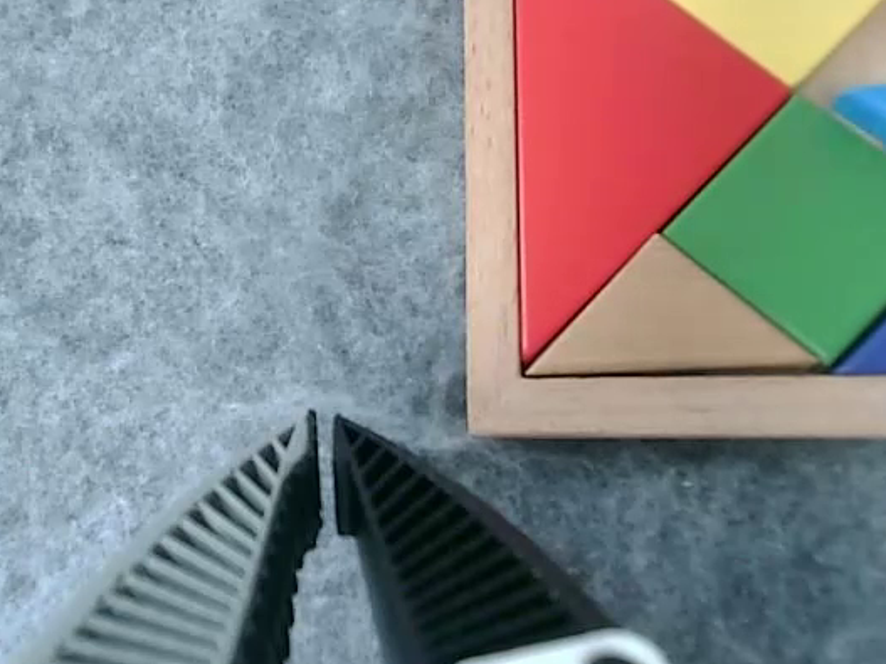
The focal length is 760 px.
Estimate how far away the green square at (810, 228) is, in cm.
13.2
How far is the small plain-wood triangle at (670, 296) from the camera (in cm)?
13.6
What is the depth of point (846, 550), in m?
0.13
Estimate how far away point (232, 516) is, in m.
0.10
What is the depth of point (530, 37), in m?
0.15
